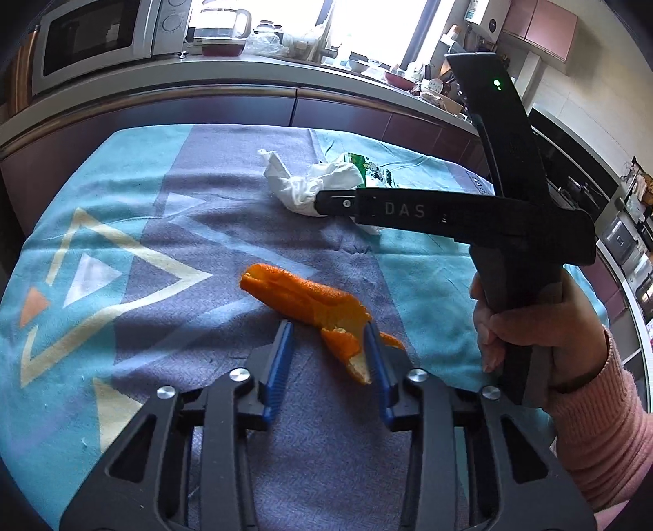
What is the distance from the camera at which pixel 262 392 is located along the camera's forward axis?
7.5 cm

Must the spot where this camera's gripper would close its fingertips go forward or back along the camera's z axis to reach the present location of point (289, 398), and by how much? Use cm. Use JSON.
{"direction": "back", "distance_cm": 2.7}

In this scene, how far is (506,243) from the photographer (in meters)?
0.080

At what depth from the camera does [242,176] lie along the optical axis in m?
0.200

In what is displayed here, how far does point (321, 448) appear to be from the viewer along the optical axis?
9.1 centimetres

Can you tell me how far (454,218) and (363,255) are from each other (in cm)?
9.8

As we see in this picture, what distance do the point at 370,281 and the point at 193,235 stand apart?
12.2cm

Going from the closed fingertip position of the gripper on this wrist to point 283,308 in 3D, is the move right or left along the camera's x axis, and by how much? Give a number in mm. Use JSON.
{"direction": "left", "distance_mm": 23}

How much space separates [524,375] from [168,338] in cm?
20.3

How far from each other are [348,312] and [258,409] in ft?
0.239

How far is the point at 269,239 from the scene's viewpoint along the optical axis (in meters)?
0.167

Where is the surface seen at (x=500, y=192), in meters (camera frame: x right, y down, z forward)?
(0.078, -0.033, 0.091)

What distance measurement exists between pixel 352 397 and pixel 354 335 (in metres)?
0.032

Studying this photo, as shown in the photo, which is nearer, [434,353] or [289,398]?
[289,398]

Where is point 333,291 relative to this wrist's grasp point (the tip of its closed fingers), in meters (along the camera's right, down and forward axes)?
(0.003, -0.021, 0.001)

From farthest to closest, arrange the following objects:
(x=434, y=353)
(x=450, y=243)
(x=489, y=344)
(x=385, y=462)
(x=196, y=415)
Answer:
(x=450, y=243) > (x=434, y=353) > (x=489, y=344) > (x=385, y=462) > (x=196, y=415)

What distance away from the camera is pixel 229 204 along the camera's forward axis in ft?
0.571

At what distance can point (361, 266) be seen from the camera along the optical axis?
0.176m

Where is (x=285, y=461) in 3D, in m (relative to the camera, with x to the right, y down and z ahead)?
(-0.018, 0.084, 0.083)

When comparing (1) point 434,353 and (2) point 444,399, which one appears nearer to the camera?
(2) point 444,399

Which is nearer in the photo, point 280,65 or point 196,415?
point 196,415

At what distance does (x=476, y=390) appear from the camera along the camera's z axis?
131 mm

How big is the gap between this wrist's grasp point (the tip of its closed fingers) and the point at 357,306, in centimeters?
2.0

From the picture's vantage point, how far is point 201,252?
0.469ft

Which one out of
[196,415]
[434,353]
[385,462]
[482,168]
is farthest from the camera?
[482,168]

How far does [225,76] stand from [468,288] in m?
0.523

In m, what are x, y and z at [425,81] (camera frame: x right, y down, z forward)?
(0.611, -1.156, 1.184)
